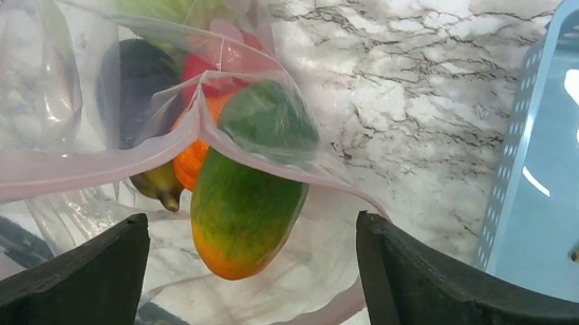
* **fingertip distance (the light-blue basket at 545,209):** 0.250 metres
